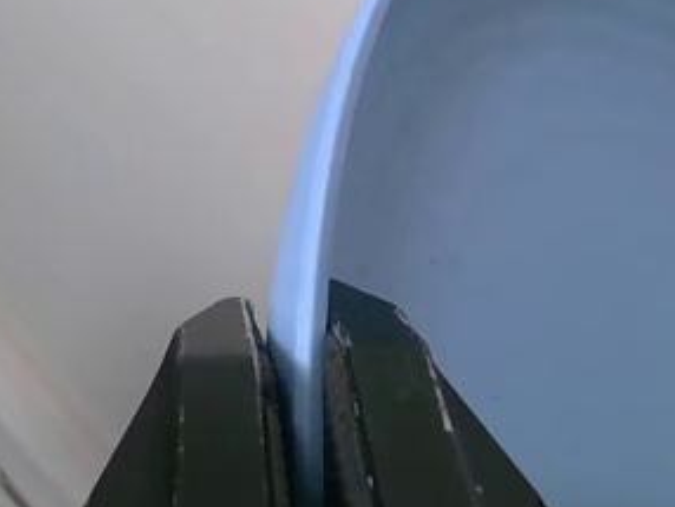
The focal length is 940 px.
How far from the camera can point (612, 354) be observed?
14.8 cm

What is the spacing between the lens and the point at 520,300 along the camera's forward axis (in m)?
0.139

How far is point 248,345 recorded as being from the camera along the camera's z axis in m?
0.080

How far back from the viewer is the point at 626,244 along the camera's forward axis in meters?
0.155

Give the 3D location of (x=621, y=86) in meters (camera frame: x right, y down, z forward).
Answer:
(0.046, -0.028, 0.162)

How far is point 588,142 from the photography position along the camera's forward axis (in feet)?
0.506

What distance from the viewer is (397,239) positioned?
124 millimetres

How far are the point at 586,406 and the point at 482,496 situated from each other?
78mm

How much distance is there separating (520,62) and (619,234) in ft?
0.105

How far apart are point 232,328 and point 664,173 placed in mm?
106

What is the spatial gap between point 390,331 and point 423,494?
0.056 ft

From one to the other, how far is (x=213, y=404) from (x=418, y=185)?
0.207 ft

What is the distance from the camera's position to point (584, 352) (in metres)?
0.145

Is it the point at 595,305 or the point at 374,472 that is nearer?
the point at 374,472

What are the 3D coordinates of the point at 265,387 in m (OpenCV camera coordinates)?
(-0.006, 0.011, 0.077)

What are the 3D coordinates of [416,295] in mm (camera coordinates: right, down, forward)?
(10, 6, 126)

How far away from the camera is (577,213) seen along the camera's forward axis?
14.9 cm

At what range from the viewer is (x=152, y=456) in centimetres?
7.0

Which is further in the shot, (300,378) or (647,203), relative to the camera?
(647,203)
